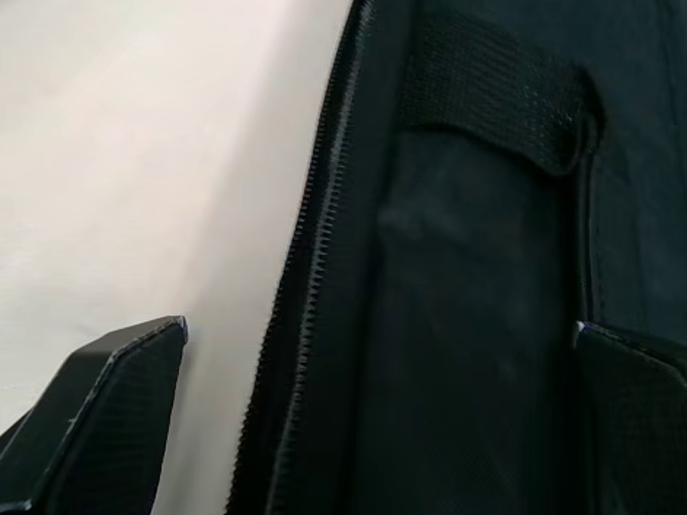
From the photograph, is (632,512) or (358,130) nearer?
(632,512)

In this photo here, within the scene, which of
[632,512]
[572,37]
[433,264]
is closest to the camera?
[632,512]

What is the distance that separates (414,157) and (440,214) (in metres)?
0.014

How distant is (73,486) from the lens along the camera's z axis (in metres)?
0.059

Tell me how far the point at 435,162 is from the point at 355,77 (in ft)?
0.079

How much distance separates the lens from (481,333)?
106mm

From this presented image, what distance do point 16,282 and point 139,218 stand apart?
0.026 metres

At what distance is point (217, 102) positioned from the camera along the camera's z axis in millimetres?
134

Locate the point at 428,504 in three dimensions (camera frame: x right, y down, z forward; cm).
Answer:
(1.3, 3.9, 8.7)

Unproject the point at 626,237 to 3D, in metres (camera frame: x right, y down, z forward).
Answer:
(0.062, -0.004, 0.126)

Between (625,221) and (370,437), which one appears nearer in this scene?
(370,437)

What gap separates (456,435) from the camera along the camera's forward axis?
9.5 cm

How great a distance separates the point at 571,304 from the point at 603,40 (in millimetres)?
94

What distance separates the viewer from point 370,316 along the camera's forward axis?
9.8 centimetres

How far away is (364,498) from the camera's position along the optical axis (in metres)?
0.083

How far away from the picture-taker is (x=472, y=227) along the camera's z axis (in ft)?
0.382

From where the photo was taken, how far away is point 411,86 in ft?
0.421

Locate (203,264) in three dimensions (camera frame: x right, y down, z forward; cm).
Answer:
(-2.9, 0.1, 11.4)

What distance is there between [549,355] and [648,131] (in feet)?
0.257

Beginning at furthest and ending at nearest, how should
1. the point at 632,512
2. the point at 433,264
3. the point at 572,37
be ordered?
the point at 572,37 → the point at 433,264 → the point at 632,512

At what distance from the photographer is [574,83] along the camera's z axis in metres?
0.146

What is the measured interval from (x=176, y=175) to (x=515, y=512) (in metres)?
0.093
